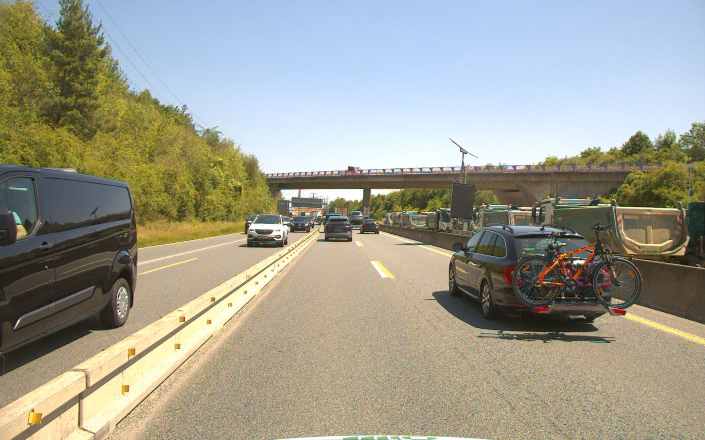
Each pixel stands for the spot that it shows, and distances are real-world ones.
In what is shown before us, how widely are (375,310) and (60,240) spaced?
5357mm

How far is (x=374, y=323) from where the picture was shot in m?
8.77

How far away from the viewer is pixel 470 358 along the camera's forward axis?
21.6 ft

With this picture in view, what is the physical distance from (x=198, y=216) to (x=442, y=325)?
5016cm

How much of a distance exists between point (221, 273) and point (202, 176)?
41296mm

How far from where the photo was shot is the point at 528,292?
25.7 ft

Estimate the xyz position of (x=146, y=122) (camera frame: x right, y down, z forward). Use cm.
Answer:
(-1765, -748, 4944)

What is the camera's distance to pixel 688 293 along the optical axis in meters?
10.4

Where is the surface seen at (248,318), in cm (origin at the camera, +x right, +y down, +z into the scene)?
(-166, 147, 895)

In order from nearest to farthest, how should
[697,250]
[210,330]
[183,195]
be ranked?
1. [210,330]
2. [697,250]
3. [183,195]

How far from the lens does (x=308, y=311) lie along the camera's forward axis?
9.75 m

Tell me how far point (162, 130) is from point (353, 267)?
4542cm

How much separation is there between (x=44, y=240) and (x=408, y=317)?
17.3ft

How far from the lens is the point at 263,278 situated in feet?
43.2

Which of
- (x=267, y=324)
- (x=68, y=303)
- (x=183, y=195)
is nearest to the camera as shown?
(x=68, y=303)

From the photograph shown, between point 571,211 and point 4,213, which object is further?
point 571,211

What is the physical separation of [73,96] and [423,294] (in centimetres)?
3271

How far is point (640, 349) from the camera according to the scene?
7.24 meters

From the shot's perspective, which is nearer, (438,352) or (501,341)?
(438,352)

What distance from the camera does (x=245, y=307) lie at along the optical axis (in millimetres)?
9953

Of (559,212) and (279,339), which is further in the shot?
(559,212)

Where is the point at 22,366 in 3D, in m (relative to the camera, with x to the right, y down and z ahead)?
(-3.15, 1.34, 5.55)

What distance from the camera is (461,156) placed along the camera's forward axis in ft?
122
